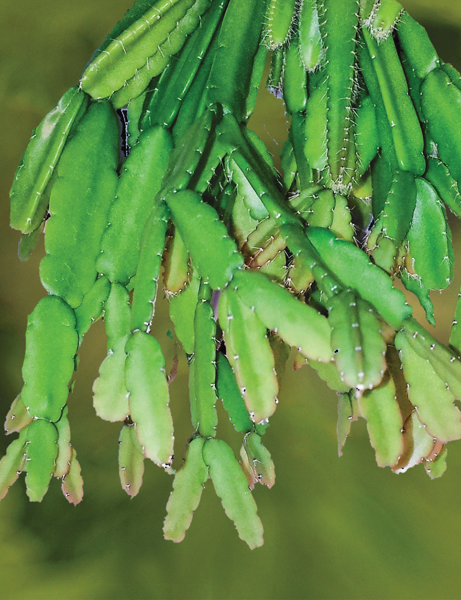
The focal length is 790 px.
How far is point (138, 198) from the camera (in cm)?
31.1
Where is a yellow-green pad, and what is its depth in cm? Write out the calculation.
Pixel: (150, 397)
Opposite edges: (139, 331), (162, 465)
Size in the image = sqrt((162 - 139)^2 + (465 - 331)^2) = 136 px
Actual size: about 4.6 cm
Depth = focal length * actual size / size in the image = 790 * 4.6 / 136 = 26.7 cm
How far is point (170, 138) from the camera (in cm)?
32.0
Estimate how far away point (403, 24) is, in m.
0.332
